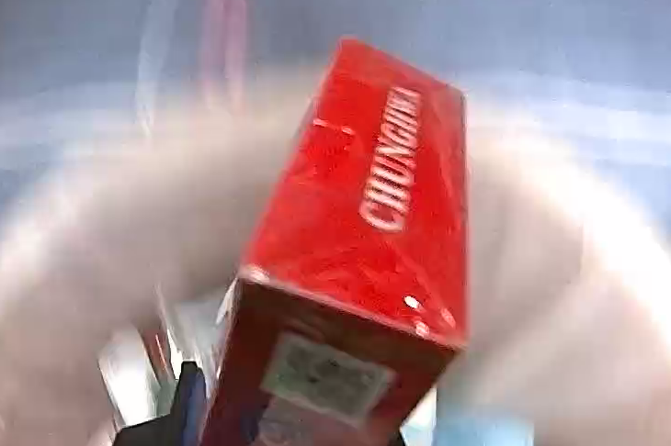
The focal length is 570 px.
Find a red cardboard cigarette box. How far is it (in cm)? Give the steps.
Location: (351, 282)
Opposite edges: (241, 268), (450, 363)
Size in the image = √((450 − 241)² + (363 − 268)²) = 230 px
Physical size ≈ 2.5 cm
Depth = focal length × physical size / size in the image = 570 × 2.5 / 230 = 6.2 cm
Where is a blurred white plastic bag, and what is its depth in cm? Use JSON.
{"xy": [590, 282], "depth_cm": 15.1}
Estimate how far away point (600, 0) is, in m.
0.262
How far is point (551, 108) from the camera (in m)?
0.237
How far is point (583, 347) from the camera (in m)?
0.164
